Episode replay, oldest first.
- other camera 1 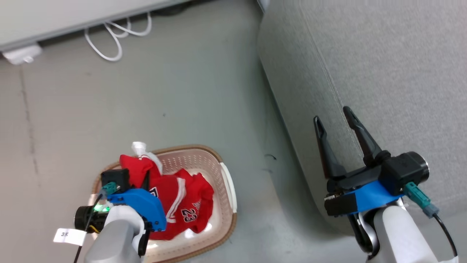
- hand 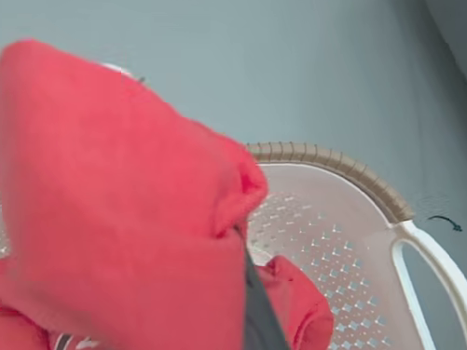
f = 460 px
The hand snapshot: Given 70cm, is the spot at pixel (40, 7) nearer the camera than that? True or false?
true
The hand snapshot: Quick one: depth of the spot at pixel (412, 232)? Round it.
25cm
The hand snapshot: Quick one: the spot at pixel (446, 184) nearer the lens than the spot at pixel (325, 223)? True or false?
false
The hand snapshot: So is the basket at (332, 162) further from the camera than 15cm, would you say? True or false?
true
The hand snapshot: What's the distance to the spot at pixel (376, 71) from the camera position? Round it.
51cm
